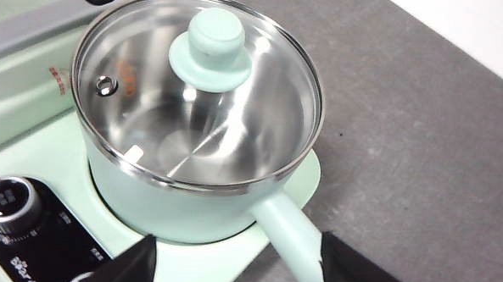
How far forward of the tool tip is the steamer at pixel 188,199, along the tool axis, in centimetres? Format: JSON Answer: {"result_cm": 8.2}
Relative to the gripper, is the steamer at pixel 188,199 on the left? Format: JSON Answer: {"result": true}
